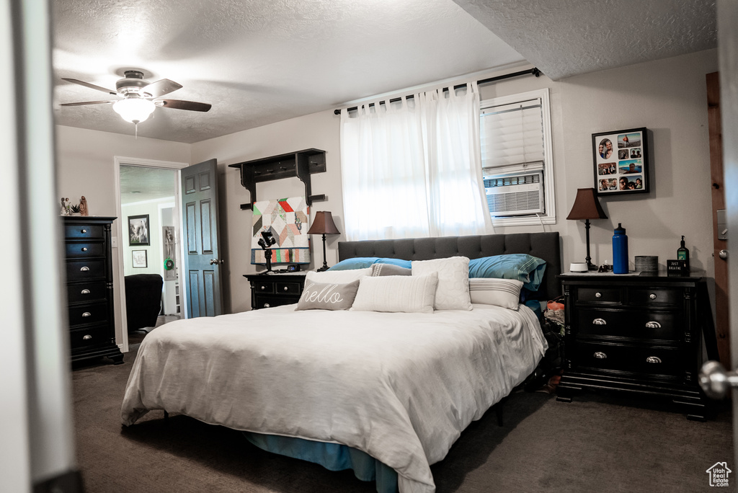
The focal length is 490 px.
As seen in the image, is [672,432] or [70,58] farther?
[70,58]

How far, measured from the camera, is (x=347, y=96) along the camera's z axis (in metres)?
4.80

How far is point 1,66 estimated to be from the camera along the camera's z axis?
318 millimetres

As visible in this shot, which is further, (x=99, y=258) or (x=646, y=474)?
(x=99, y=258)

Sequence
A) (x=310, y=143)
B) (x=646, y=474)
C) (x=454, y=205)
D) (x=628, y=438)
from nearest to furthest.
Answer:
(x=646, y=474), (x=628, y=438), (x=454, y=205), (x=310, y=143)

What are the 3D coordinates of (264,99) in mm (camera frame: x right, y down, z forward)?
(-1028, -1438, 4797)

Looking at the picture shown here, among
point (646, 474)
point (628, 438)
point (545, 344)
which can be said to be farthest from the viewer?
point (545, 344)

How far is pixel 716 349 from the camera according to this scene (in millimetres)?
3320

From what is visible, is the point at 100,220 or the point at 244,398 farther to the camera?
the point at 100,220

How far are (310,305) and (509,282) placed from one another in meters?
1.42

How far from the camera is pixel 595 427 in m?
2.80

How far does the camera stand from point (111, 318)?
503 centimetres

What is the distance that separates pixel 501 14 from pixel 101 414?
356 centimetres

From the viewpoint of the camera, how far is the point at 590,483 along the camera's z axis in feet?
7.07

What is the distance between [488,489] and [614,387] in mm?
1517

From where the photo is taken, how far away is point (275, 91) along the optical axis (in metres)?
4.54

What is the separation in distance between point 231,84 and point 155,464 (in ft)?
10.2

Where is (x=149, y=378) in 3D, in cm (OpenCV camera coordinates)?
(-129, 78, 288)

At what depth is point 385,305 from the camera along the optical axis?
10.7 ft

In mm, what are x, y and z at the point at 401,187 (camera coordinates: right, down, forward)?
(312, -560, 4660)

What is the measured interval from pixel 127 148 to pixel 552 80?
190 inches

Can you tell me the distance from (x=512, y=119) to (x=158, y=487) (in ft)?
11.8

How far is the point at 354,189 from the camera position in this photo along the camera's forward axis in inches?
196
